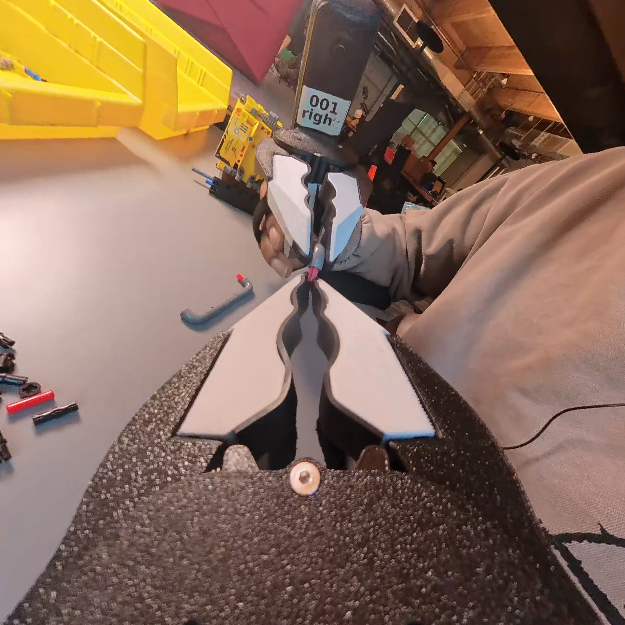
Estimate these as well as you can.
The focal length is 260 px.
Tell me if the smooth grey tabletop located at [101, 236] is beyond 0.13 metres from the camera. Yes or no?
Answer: yes
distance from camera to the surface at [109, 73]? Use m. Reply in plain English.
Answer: 0.280 metres from the camera.
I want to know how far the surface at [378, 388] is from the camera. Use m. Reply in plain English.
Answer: 0.076 metres from the camera.
